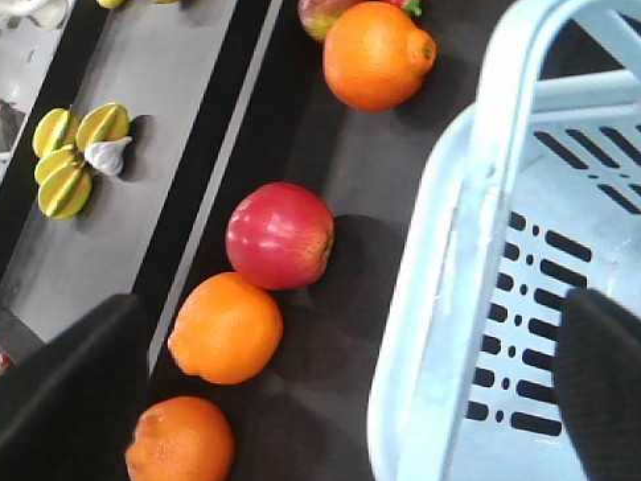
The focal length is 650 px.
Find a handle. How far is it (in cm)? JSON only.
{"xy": [529, 27], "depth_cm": 17.6}
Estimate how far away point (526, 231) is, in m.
0.348
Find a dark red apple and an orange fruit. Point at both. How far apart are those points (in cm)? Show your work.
Dark red apple: pixel (279, 238), depth ~ 53.8 cm
Orange fruit: pixel (378, 54), depth ~ 52.7 cm
Gap across the image ~ 17.0 cm
Depth gap = 53.8 - 52.7 = 1.1 cm
Straight-line distance = sqrt(gap across the image**2 + depth gap**2) = sqrt(17.0**2 + 1.1**2) = 17.0 cm
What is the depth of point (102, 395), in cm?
9.7
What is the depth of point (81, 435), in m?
0.091
